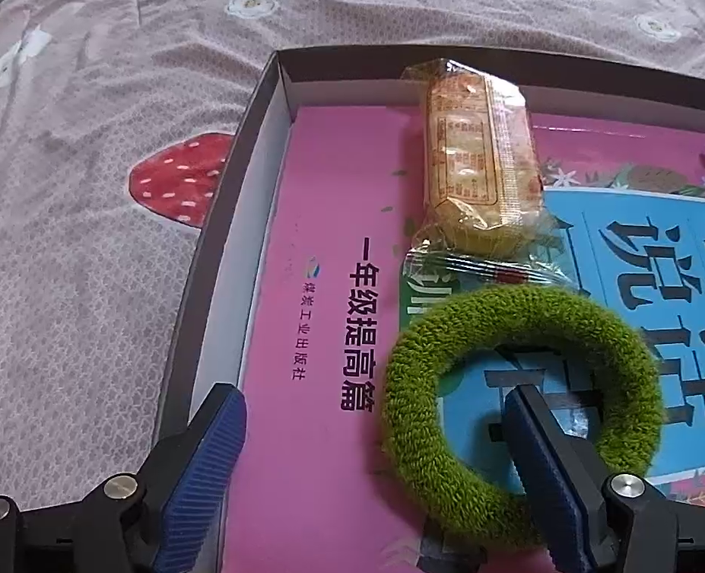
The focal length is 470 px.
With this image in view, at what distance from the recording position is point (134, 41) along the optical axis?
0.258m

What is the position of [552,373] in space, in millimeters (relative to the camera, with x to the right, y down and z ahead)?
(61, 27, 133)

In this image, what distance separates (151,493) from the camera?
76mm

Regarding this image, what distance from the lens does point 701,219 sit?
15.8cm

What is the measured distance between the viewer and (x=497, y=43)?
212 millimetres

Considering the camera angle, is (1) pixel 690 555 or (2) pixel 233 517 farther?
(2) pixel 233 517

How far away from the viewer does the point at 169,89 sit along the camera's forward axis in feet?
0.728

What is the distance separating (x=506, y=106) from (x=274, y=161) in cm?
9.1

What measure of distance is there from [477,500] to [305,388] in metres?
0.060

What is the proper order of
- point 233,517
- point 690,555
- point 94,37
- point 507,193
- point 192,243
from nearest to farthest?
1. point 690,555
2. point 233,517
3. point 507,193
4. point 192,243
5. point 94,37

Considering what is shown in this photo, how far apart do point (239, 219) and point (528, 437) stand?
110 millimetres

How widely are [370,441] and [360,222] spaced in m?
0.078

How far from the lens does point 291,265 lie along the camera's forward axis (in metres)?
0.160

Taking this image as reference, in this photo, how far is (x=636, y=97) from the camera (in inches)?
7.14

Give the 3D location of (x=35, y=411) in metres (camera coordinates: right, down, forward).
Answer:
(-0.112, 0.045, 0.134)

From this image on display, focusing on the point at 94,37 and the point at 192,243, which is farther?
the point at 94,37

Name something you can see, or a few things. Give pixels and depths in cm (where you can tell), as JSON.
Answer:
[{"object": "orange cracker pack", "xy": [477, 159], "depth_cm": 14.6}, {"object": "fuzzy green ring", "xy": [462, 334]}, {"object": "shallow grey box", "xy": [233, 220], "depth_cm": 14.8}]

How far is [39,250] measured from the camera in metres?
0.172
